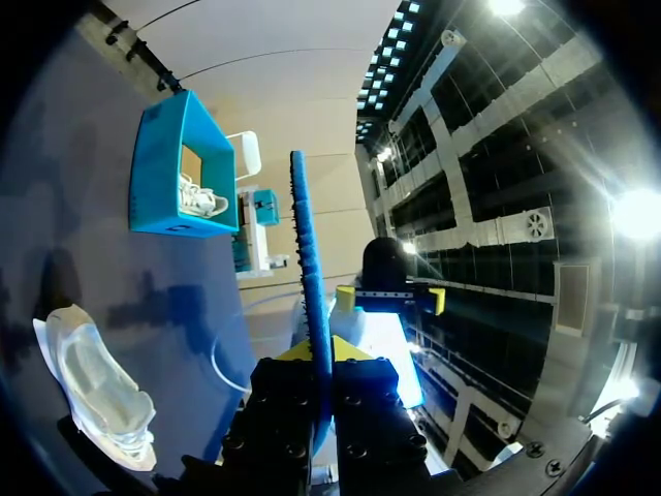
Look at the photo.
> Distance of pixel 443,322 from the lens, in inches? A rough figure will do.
Seen from the camera, pixel 443,322 lies at a depth of 205 in.
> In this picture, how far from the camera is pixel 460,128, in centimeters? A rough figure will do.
Pixel 460,128 appears at a camera distance of 350 cm.
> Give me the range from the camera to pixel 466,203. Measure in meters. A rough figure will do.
Pixel 466,203 sits 4.03 m from the camera.
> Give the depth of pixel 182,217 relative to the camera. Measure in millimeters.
The range from the camera to pixel 182,217 is 331 mm.
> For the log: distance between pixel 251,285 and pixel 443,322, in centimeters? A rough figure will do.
Going straight from pixel 251,285 to pixel 443,322 covers 524 cm.
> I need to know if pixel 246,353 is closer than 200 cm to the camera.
yep
